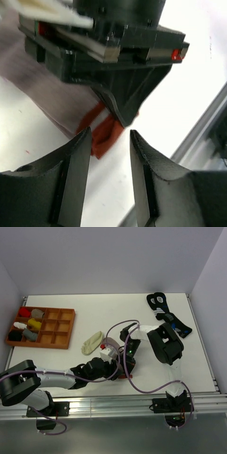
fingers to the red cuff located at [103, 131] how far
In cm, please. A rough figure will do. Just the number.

4

